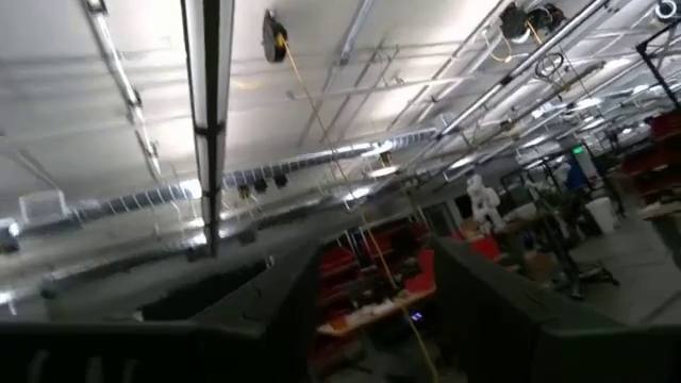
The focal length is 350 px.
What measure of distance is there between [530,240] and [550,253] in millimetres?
243

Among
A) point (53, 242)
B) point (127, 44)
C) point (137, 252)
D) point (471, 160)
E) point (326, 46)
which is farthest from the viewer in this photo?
point (471, 160)

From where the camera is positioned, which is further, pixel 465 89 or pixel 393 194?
pixel 393 194

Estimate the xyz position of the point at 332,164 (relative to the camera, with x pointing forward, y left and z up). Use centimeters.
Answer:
(428.1, 10.9, 34.3)

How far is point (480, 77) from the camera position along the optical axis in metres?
3.895

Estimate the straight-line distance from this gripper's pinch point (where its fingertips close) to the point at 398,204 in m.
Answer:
4.510

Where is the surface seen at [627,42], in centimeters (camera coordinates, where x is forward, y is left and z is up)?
(392.9, -331.2, 173.5)

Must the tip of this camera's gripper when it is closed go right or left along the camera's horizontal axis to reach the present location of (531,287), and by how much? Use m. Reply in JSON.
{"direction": "right", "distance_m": 0.029}

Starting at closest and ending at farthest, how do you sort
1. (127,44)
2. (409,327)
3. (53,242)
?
(127,44), (409,327), (53,242)

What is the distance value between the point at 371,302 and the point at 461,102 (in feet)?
9.526

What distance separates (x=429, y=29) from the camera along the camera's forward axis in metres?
2.836

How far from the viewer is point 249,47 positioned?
235.3 cm

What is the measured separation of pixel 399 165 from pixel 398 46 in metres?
1.951

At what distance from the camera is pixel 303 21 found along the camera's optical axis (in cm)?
232.6

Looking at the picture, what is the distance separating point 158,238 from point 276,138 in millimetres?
1890

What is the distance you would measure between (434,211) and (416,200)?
0.273m

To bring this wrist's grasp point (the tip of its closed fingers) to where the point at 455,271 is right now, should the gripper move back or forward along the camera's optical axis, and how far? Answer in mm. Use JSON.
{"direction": "back", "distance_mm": 21}

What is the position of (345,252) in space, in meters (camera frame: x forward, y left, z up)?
(4.117, -0.048, -0.729)

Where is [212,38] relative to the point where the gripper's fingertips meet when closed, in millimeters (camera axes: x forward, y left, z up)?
(1350, 563, 674)

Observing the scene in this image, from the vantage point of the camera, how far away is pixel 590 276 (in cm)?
314.5

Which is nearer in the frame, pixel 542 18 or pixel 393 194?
pixel 542 18

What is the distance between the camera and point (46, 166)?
8.778 ft

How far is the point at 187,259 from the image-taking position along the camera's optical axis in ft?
13.637

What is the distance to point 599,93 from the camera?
4.548 m

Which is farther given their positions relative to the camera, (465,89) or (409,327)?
(465,89)

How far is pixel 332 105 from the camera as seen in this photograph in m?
3.384

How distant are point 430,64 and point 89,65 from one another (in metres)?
2.755
